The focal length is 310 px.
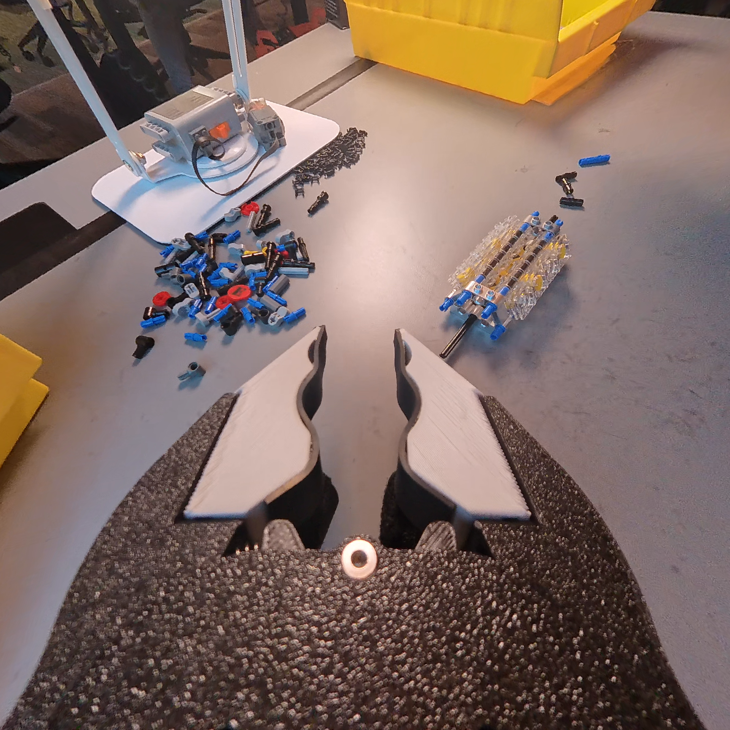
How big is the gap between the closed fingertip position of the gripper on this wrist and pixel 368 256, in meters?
0.109

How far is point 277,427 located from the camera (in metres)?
0.083

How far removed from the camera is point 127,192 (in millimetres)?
300

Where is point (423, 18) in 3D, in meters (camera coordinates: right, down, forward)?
(0.063, -0.370, 0.327)

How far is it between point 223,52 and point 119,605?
3.007 m

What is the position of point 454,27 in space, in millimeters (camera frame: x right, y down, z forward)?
(91, -344, 312)

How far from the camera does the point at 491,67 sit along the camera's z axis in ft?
1.031

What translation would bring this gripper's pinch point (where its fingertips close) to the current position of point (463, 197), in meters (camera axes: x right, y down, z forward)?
(0.083, -0.128, 0.107)

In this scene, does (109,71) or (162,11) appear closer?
(109,71)

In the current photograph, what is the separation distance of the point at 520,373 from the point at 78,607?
19.1 cm

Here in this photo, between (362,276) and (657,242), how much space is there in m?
0.210

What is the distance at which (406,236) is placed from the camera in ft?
0.797

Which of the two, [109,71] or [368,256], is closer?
[368,256]

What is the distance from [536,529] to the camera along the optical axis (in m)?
0.061

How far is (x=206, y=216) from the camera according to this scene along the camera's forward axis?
0.270 meters

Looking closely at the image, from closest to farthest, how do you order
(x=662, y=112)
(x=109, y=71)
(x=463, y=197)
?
1. (x=463, y=197)
2. (x=662, y=112)
3. (x=109, y=71)

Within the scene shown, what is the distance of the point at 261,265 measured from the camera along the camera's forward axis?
9.08 inches

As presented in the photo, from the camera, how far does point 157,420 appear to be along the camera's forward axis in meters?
0.183

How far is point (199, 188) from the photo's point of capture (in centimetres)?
29.2

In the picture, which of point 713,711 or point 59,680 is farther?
point 713,711

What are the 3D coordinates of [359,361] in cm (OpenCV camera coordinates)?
(-0.3, -0.2, 19.2)

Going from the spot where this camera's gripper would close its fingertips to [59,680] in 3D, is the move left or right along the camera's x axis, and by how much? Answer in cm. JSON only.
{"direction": "left", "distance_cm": 4.2}

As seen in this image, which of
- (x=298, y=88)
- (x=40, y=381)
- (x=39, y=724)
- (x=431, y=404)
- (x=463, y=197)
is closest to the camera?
(x=39, y=724)

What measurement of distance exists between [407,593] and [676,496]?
0.169 metres

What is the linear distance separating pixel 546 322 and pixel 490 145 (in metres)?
0.209

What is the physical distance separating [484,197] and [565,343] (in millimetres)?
149

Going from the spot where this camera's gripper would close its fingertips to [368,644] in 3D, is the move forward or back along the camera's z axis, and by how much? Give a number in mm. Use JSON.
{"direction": "back", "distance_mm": 110}
